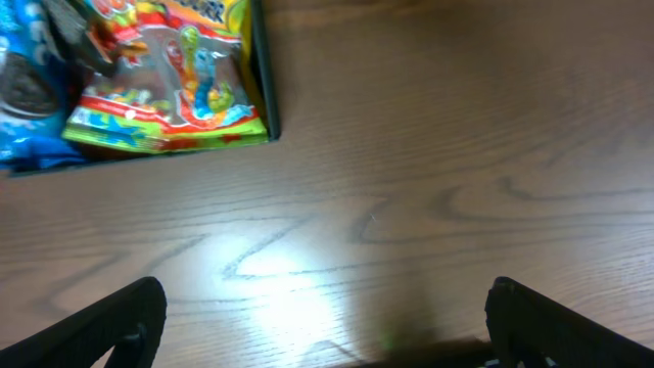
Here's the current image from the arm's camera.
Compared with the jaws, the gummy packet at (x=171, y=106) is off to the left.
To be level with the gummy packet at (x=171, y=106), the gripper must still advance 16.3 cm.
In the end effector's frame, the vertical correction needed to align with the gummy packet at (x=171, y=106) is 2.3 cm up.
